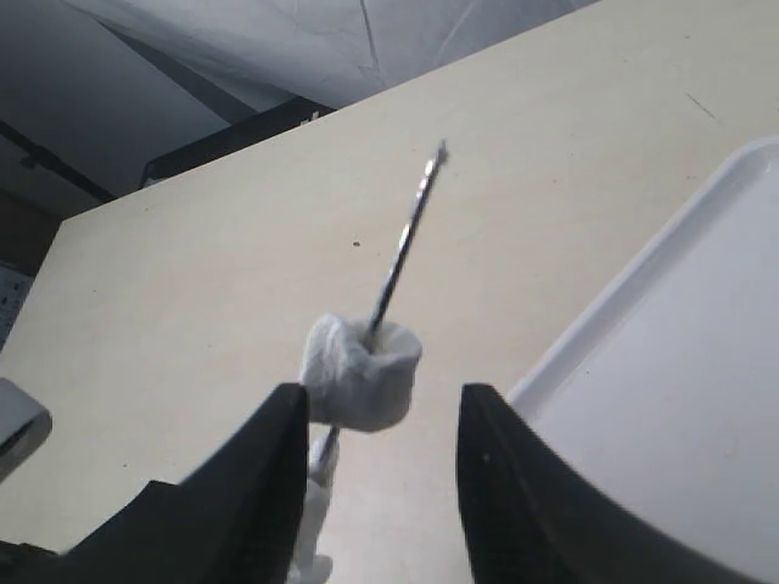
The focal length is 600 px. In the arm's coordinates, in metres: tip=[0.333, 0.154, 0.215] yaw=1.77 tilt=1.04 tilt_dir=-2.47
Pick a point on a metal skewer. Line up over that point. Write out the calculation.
Metal skewer: pixel (431, 169)
Where the gripper would land: (684, 536)
Error right in the picture: about -0.134 m
Error up in the picture: about 0.287 m
Picture right, in the arm's axes = (cos(yaw), sin(yaw)) = (cos(1.77), sin(1.77)) = (-0.198, 0.980)
Picture up, in the arm's axes = (-sin(yaw), cos(yaw)) = (-0.980, -0.198)
Move = error right * picture right + error up * picture up = -0.134 * (-0.198, 0.980) + 0.287 * (-0.980, -0.198) = (-0.255, -0.188) m
Goal = tip + move = (0.333, 0.154) + (-0.255, -0.188) = (0.078, -0.034) m
Distance to move = sqrt((-0.255)^2 + (-0.188)^2) = 0.317 m
Lined up before the move (within 0.02 m)? 0.317 >= 0.02, so no
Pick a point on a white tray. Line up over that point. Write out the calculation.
White tray: pixel (655, 394)
Where the gripper would land: (684, 536)
Error right in the picture: about 0.000 m
Error up in the picture: about 0.067 m
Picture right, in the arm's axes = (cos(yaw), sin(yaw)) = (cos(1.77), sin(1.77)) = (-0.198, 0.980)
Picture up, in the arm's axes = (-sin(yaw), cos(yaw)) = (-0.980, -0.198)
Move = error right * picture right + error up * picture up = 0.000 * (-0.198, 0.980) + 0.067 * (-0.980, -0.198) = (-0.066, -0.013) m
Goal = tip + move = (0.333, 0.154) + (-0.066, -0.013) = (0.267, 0.141) m
Distance to move = sqrt((-0.066)^2 + (-0.013)^2) = 0.067 m
Lined up before the move (within 0.02 m)? 0.067 >= 0.02, so no
